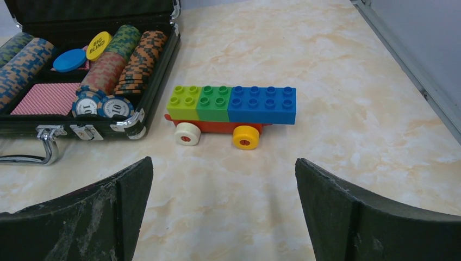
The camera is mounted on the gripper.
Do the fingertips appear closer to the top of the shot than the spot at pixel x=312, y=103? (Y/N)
N
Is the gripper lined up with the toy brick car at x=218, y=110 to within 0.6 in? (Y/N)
N
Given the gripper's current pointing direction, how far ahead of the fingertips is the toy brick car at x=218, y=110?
83 mm
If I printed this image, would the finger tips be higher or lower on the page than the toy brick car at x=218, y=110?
lower
